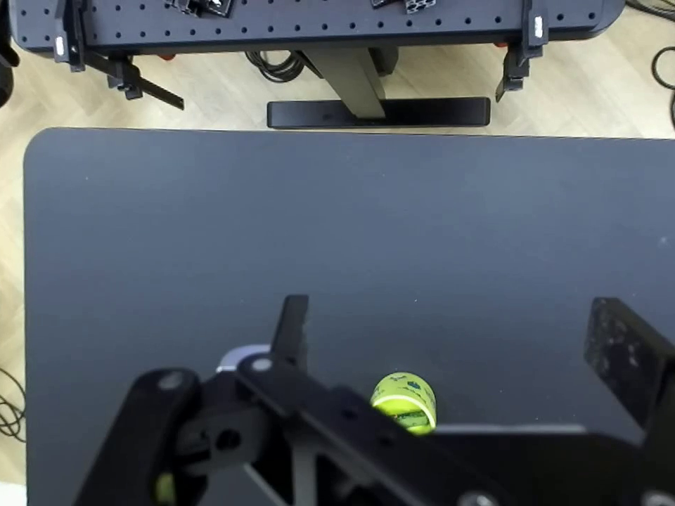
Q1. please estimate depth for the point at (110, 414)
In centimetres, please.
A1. 77.0 centimetres

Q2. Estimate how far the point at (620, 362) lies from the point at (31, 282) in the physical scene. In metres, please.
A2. 0.828 metres

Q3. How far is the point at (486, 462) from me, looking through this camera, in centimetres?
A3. 8.6 centimetres

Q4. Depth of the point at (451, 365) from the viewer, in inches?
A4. 26.5 inches

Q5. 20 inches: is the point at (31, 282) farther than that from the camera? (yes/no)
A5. yes

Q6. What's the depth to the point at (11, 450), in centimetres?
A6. 170.7 centimetres

